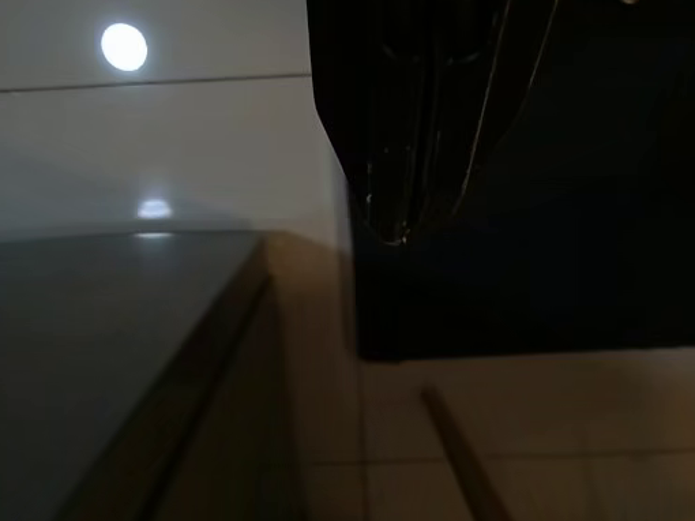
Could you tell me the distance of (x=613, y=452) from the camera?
34.53 inches

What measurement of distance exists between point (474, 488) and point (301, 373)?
1.030ft

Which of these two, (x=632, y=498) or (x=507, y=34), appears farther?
(x=632, y=498)

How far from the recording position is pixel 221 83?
0.73 meters

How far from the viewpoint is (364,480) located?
2.955ft

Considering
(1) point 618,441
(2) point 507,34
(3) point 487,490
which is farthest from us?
(1) point 618,441

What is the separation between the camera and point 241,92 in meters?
0.73

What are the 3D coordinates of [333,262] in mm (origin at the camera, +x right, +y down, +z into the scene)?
(-21, 5, 797)

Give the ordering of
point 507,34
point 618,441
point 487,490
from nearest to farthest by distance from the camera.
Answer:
1. point 507,34
2. point 487,490
3. point 618,441

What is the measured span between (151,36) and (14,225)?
0.36 m

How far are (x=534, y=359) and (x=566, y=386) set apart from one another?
73 mm

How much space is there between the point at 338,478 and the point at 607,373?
1.548 ft

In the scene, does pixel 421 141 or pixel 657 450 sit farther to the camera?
pixel 657 450

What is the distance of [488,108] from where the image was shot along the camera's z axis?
7.6 centimetres

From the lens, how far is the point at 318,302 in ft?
2.67

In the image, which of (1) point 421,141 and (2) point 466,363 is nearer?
(1) point 421,141

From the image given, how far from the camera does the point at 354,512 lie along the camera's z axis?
91.8 centimetres

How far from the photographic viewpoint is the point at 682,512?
0.91 meters

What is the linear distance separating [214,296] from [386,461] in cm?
51.7

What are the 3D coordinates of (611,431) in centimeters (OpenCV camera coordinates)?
(43.5, 28.2, 86.8)

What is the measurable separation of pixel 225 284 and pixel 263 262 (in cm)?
20.8

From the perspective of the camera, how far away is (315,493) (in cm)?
90.9

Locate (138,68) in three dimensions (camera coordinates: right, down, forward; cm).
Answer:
(-27.5, -25.0, 73.1)
